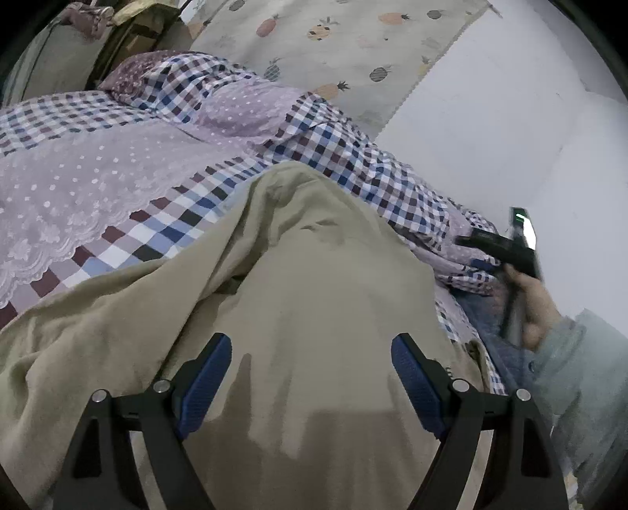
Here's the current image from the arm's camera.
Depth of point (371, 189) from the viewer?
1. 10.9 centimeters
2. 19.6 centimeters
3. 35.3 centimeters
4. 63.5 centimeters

4. 63.5 centimeters

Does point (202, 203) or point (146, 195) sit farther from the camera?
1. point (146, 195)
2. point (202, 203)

2. point (202, 203)

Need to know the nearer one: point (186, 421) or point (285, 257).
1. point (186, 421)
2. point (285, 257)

1. point (186, 421)

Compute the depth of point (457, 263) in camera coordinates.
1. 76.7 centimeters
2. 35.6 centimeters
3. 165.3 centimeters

1. 76.7 centimeters

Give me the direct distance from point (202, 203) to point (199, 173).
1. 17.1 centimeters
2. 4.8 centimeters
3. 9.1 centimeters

3. 9.1 centimeters

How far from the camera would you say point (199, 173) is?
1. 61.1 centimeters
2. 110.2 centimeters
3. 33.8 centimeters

3. 33.8 centimeters

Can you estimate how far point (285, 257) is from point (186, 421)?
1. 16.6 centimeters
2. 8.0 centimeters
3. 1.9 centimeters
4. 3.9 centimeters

1. 16.6 centimeters

